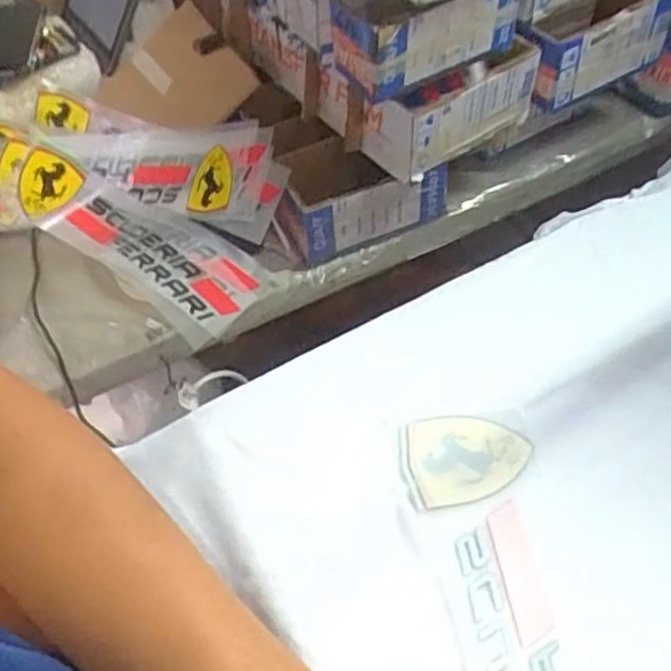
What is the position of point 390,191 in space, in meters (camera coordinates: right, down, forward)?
(0.053, -0.139, 0.672)

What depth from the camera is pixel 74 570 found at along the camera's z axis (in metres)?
0.296

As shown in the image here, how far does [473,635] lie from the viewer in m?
0.362

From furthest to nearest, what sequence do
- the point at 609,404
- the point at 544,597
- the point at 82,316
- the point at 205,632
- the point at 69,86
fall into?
the point at 69,86
the point at 82,316
the point at 609,404
the point at 544,597
the point at 205,632

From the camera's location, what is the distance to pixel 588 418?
1.443 feet

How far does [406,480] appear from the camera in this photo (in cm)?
41.9

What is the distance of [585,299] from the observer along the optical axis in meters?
0.530

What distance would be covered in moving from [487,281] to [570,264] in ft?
0.214

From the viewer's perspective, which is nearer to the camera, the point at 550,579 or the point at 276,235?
the point at 550,579

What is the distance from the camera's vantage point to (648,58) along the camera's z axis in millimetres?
759

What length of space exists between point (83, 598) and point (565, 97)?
0.644 metres

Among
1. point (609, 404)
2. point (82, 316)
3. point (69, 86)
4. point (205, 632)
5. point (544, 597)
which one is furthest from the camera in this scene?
point (69, 86)

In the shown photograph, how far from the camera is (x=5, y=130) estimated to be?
734mm

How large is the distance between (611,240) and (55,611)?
44.9cm

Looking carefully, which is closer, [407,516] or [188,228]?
[407,516]

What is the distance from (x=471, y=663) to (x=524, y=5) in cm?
54.1

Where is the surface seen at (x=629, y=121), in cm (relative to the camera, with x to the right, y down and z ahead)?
(34.0, -24.7, 80.7)

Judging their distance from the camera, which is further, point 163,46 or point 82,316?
point 163,46

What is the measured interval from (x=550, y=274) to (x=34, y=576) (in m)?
0.399

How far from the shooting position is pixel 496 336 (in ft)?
1.725

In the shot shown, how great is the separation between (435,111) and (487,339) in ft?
0.709

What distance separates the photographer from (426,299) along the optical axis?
0.516 metres

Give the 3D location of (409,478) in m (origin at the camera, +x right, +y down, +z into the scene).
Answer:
(0.044, 0.086, 0.420)
